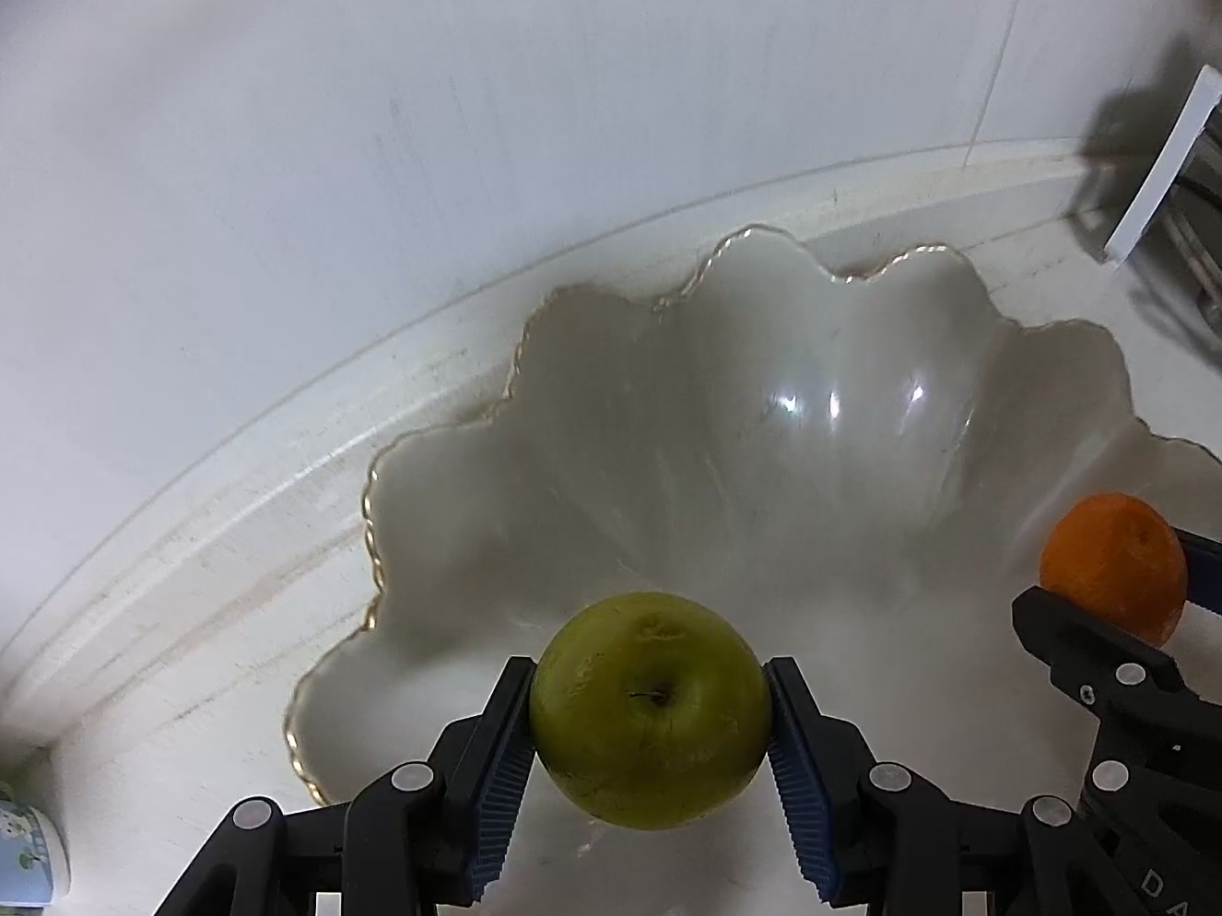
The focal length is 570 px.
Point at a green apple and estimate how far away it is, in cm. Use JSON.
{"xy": [648, 699], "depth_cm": 9.1}
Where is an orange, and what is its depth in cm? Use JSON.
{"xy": [1114, 554], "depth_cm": 10.1}
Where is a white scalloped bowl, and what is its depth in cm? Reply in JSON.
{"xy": [848, 467], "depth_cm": 18.2}
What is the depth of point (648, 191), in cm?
15.9
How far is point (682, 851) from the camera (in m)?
0.14
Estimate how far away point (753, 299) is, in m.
0.16
